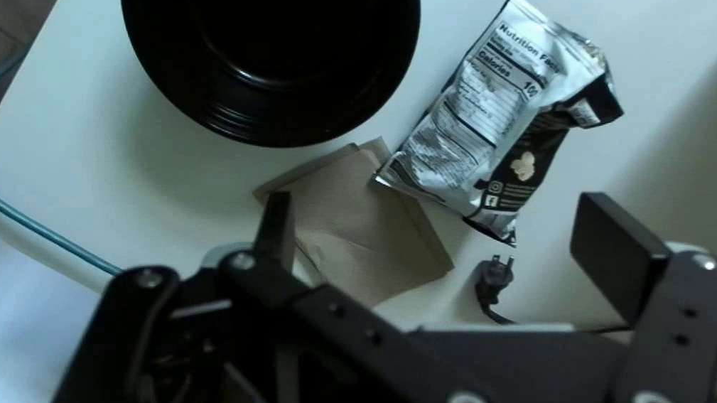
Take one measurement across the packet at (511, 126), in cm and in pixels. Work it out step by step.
Actual size ~ 15.1 cm
Edges: (449, 209), (580, 35)
Size in the image = sqrt((580 - 449)**2 + (209 - 35)**2) = 218 px
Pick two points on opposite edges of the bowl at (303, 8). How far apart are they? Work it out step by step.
Actual size ~ 17.9 cm
Edges: (125, 24), (419, 24)
Size in the image = 419 - 125 = 294 px
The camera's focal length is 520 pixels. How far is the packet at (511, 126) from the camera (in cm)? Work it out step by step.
Distance from the camera = focal length * actual size / size in the image = 520 * 15.1 / 218 = 36.0 cm
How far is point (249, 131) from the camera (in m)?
0.361
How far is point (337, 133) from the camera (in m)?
0.356
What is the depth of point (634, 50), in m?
0.372
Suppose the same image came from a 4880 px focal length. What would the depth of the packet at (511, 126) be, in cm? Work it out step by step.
Distance from the camera = focal length * actual size / size in the image = 4880 * 15.1 / 218 = 338.0 cm
